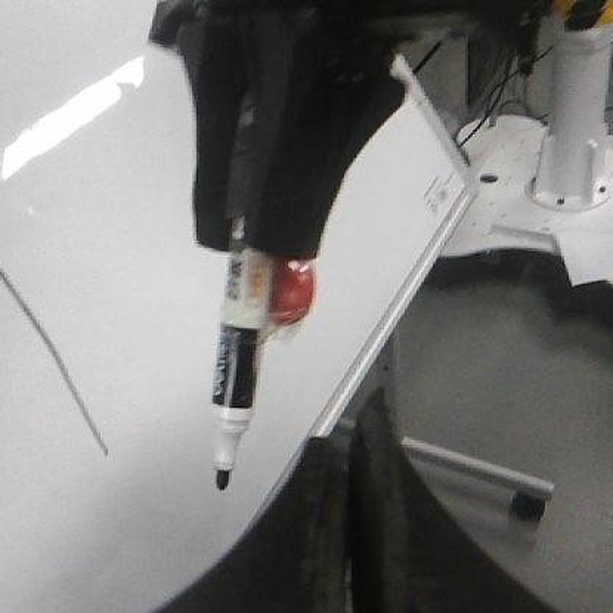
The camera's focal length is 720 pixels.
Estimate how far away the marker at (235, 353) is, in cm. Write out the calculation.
Actual span: about 1.3 cm
Edge pixels: (218, 351), (259, 357)
Span in pixels = sqrt((259 - 218)^2 + (357 - 351)^2) = 41 px
Depth = focal length * actual span / span in pixels = 720 * 1.3 / 41 = 22.8 cm
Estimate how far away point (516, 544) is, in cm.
123.9
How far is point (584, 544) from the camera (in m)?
1.231
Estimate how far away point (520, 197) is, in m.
1.710
